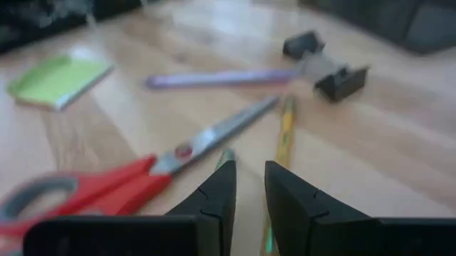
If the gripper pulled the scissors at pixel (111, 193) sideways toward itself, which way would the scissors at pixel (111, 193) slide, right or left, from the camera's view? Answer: Right
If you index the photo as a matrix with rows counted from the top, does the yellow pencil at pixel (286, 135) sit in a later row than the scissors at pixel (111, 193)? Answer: No
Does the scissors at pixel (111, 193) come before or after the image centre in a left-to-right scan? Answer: Before
